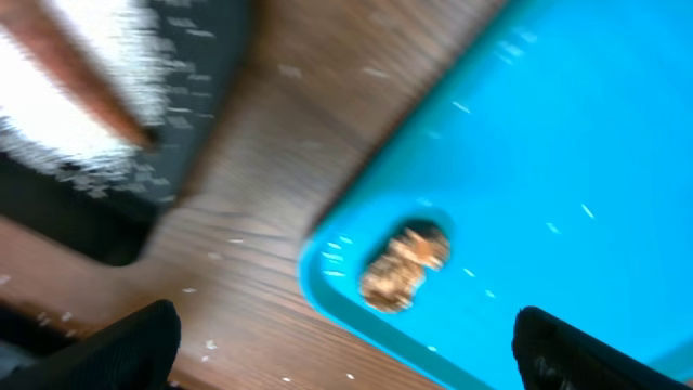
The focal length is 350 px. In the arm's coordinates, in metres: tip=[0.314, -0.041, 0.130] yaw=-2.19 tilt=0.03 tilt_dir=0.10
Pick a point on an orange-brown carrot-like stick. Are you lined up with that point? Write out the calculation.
Orange-brown carrot-like stick: pixel (27, 22)
Spot straight below the gripper: (351, 156)
Offset right in the picture: about -0.171 m
Offset up in the picture: about 0.075 m
Picture right, in the arm's axes = (cos(yaw), sin(yaw)) = (cos(-2.19), sin(-2.19)) = (-0.580, -0.814)
Picture up, in the arm's axes = (-sin(yaw), cos(yaw)) = (0.814, -0.580)
Move = offset right * picture right + offset up * picture up = -0.171 * (-0.580, -0.814) + 0.075 * (0.814, -0.580) = (0.160, 0.096) m
Goal = tip + move = (0.314, -0.041) + (0.160, 0.096) = (0.474, 0.055) m
Length of the move = sqrt(0.160^2 + 0.096^2) = 0.187 m
Lined up (within 0.02 m)? 0.187 >= 0.02, so no
